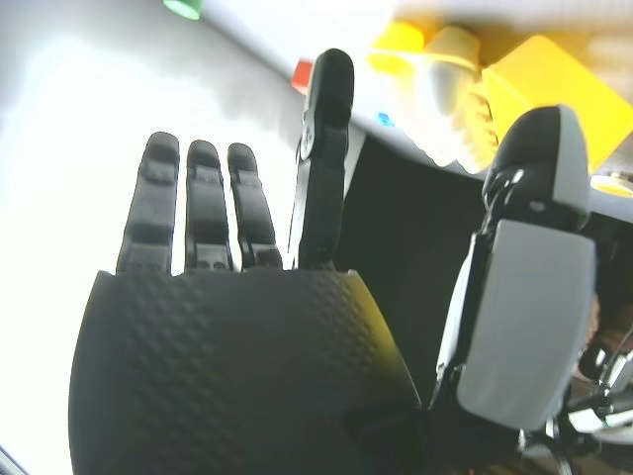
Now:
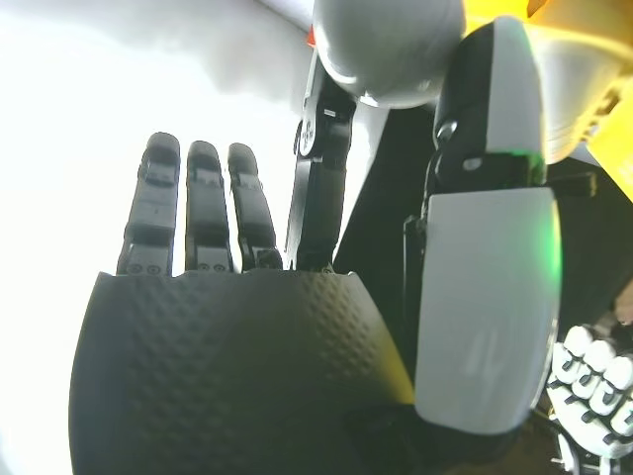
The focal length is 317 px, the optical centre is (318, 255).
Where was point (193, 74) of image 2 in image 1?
[202, 102]
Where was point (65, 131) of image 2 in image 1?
[102, 132]
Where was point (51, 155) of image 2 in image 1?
[89, 150]
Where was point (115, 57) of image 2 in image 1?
[147, 83]
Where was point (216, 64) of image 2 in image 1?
[220, 97]
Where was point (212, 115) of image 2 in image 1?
[214, 135]
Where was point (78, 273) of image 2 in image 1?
[92, 252]
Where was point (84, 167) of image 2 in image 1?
[112, 163]
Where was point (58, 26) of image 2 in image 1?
[110, 56]
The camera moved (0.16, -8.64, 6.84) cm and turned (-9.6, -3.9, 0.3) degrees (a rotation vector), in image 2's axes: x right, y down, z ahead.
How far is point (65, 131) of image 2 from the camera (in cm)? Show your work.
Match in image 1: (102, 132)
Lens distortion: too large to triangulate
Depth by eye ~ 27.1 cm
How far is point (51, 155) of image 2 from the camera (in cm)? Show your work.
Match in image 1: (89, 150)
Lens distortion: too large to triangulate
Depth by eye ~ 27.1 cm
